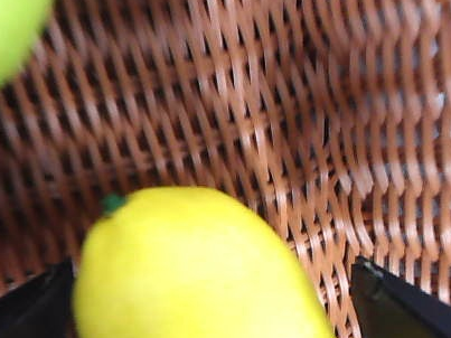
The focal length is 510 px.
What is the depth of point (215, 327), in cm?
10.6
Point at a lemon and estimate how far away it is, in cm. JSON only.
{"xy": [206, 330], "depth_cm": 10.5}
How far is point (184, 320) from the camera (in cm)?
10.5
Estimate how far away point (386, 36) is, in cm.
13.8
